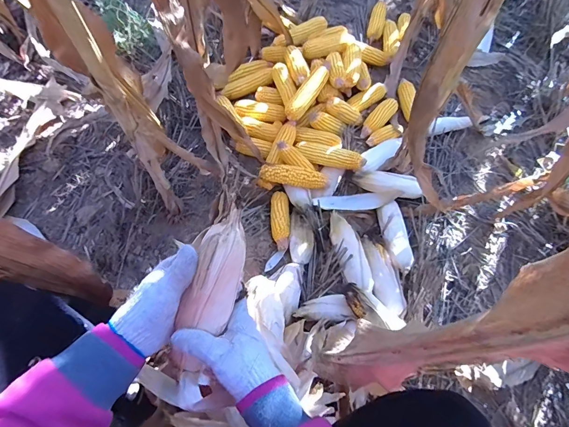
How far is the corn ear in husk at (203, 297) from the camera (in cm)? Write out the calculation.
Edges: (234, 203), (195, 372)
Physical size ~ 19.5 cm
Apparent size = sqrt((234 - 195)**2 + (372 - 203)**2) = 173 px
Focal length ~ 340 px
Depth = focal length * physical size / apparent size = 340 * 19.5 / 173 = 38.3 cm
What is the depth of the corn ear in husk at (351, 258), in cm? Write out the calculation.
Edges: (334, 211), (365, 291)
Physical size ~ 21.4 cm
Apparent size = sqrt((365 - 334)**2 + (291 - 211)**2) = 86 px
Depth = focal length * physical size / apparent size = 340 * 21.4 / 86 = 84.6 cm
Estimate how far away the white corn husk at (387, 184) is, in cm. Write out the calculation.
Edges: (352, 178), (421, 189)
Physical size ~ 19.3 cm
Apparent size = sqrt((421 - 352)**2 + (189 - 178)**2) = 70 px
Depth = focal length * physical size / apparent size = 340 * 19.3 / 70 = 93.7 cm
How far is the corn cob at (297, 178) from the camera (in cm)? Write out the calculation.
Edges: (259, 170), (327, 182)
Physical size ~ 18.8 cm
Apparent size = sqrt((327 - 259)**2 + (182 - 170)**2) = 69 px
Depth = focal length * physical size / apparent size = 340 * 18.8 / 69 = 92.6 cm
